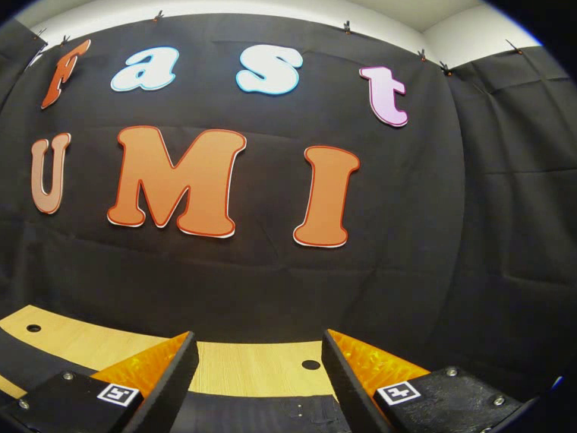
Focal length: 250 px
Tell me how far into the scene the spot at pixel (194,263) sits, measured from the camera. Answer in mm. Just the number. -> 570
Next: depth of the spot at pixel (280,328) minus depth of the wooden table @ (239,370). Answer in mm. Just the number. -> 167
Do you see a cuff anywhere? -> No
From this vantage point, how far off is the spot at pixel (284,256) (mm)? Just the number. -> 631
